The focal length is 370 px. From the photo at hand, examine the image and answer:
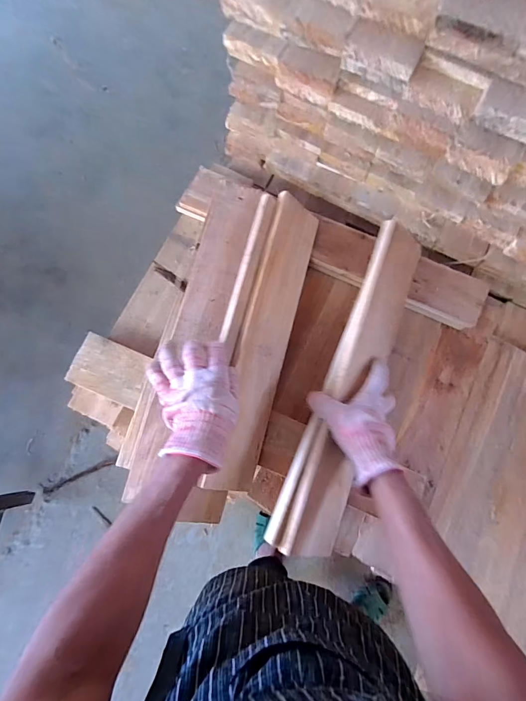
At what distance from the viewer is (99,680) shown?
28.4 cm

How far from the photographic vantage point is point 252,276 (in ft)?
1.774

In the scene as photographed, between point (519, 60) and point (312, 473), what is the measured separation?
0.484m

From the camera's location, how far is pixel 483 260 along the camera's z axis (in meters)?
0.611

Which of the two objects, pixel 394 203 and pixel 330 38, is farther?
pixel 394 203

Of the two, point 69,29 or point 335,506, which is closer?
point 335,506

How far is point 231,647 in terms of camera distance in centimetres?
46.7

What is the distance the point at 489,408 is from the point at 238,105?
2.068ft

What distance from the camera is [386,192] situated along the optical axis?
615 millimetres

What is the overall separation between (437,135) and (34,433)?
4.690 feet

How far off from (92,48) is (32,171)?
26.54 inches

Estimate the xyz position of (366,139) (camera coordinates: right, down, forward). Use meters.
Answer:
(0.146, -0.296, 0.515)

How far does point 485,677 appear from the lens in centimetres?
27.8

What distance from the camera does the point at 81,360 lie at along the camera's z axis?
56.3 centimetres

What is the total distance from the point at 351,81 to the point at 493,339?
0.451m

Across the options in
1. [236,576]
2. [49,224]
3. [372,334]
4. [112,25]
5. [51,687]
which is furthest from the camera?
[112,25]

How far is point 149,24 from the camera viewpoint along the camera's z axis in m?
1.659

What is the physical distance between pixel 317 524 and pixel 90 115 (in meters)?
1.890

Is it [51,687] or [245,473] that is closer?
[51,687]

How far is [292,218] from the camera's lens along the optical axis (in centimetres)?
56.8

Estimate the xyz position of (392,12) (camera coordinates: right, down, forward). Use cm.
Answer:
(12.8, -33.4, 36.3)

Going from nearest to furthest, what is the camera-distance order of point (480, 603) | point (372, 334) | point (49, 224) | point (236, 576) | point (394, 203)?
point (480, 603) → point (372, 334) → point (394, 203) → point (236, 576) → point (49, 224)

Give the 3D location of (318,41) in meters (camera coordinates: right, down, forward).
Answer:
(0.064, -0.358, 0.425)
